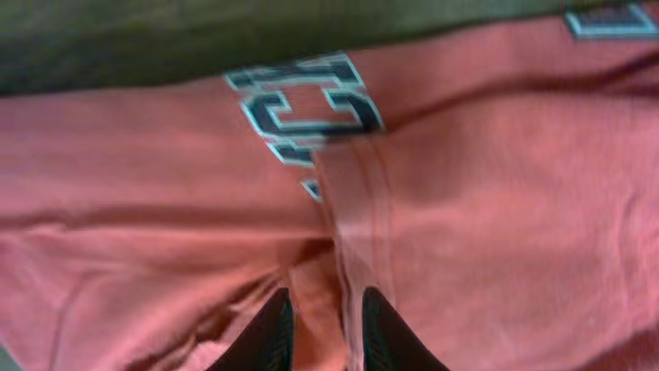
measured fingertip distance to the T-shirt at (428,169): 62 mm.
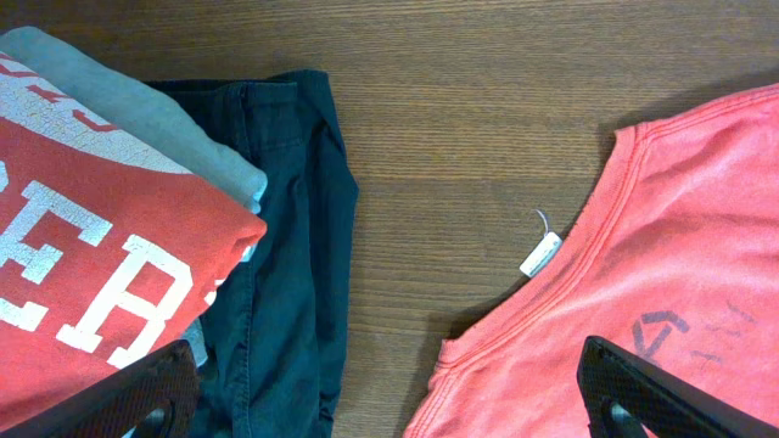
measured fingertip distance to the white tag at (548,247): 189 mm.
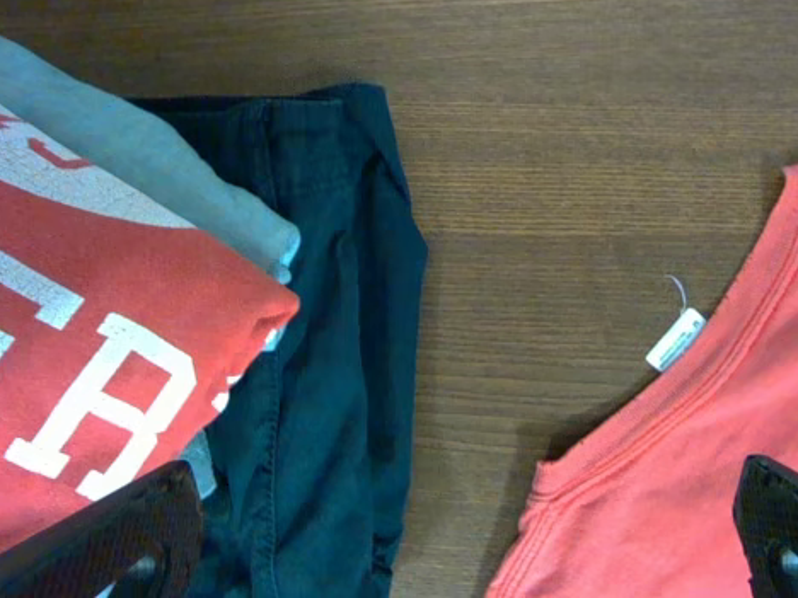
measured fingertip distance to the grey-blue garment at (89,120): 209 mm.
